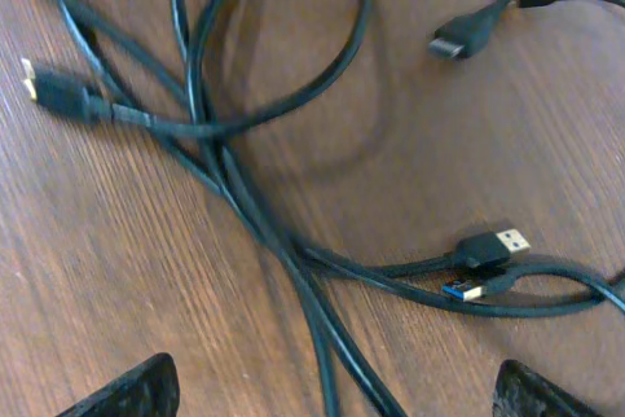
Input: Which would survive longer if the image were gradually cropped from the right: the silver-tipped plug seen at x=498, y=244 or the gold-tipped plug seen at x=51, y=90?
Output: The gold-tipped plug
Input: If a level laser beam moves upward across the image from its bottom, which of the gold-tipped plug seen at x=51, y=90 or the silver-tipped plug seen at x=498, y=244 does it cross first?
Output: The silver-tipped plug
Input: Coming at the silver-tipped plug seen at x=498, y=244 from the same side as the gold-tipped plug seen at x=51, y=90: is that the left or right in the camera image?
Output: Left
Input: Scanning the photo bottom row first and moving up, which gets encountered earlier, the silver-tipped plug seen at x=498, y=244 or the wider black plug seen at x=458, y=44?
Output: The silver-tipped plug
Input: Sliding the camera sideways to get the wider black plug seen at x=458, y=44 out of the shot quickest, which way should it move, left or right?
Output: Left
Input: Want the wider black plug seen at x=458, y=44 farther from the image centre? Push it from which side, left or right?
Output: Left
